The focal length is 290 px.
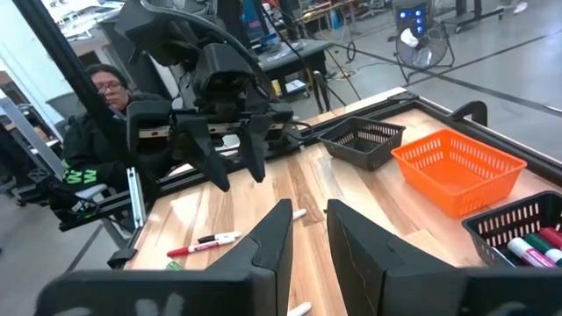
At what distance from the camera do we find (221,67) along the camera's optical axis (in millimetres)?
279

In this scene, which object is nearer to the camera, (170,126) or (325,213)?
(170,126)

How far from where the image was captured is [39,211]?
132.71 inches

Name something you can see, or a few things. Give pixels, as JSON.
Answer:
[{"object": "person", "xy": [101, 88]}]

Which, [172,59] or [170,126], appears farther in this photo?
[172,59]

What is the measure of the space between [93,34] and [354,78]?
11.110 ft

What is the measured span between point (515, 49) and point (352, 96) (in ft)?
5.620

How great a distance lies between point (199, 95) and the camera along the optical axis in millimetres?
303

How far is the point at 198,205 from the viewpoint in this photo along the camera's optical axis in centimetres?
66.5

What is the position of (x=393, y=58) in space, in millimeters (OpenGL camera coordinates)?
(1451, 1307, -3679)

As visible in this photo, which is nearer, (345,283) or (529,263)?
(345,283)

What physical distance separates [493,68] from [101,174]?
3311 millimetres

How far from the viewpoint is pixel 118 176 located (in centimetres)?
121.3

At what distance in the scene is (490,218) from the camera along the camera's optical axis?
12.91 inches

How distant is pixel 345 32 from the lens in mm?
4609

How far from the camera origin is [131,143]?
11.02 inches

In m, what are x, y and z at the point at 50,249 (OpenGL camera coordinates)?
(-2.024, -0.792, -2.473)

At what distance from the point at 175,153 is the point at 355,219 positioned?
0.254 meters
